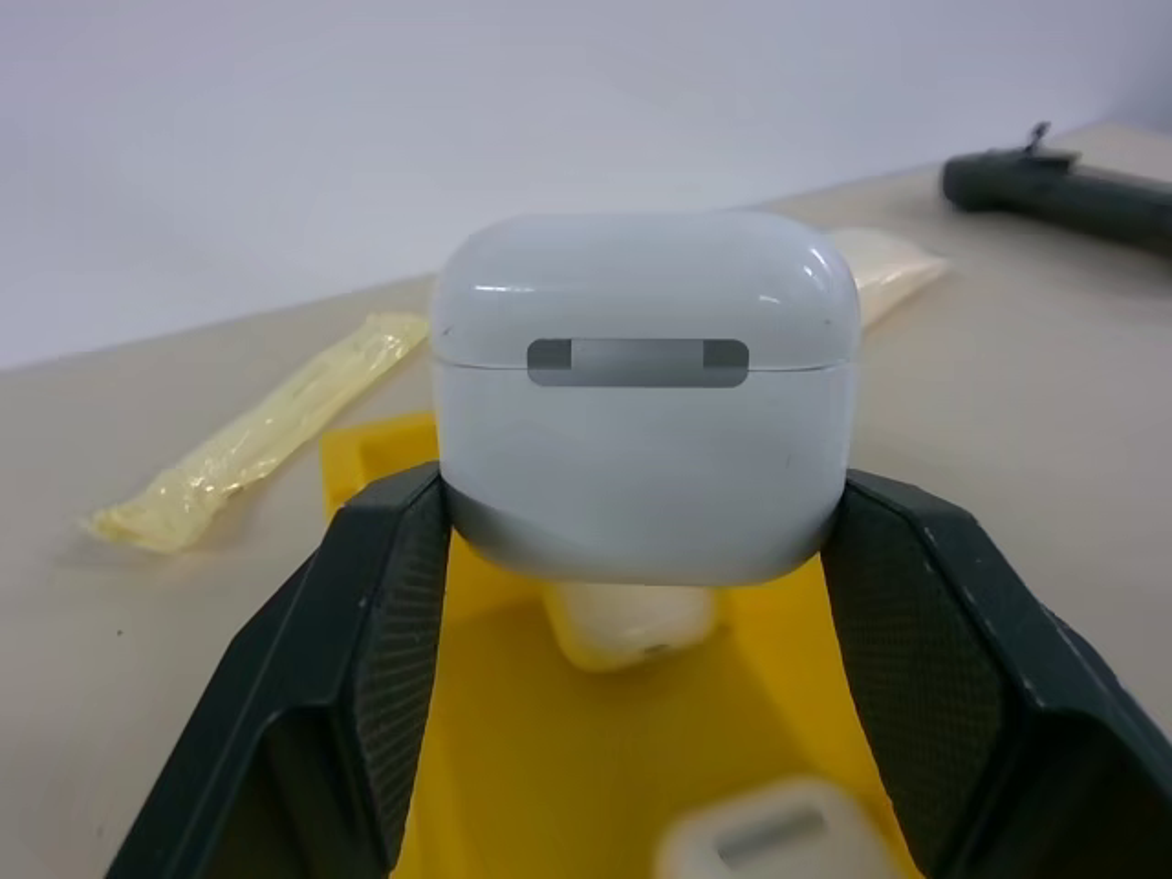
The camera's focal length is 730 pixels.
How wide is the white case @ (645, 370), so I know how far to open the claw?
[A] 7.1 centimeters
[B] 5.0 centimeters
[B]
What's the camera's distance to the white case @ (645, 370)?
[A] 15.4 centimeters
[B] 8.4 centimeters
[B]
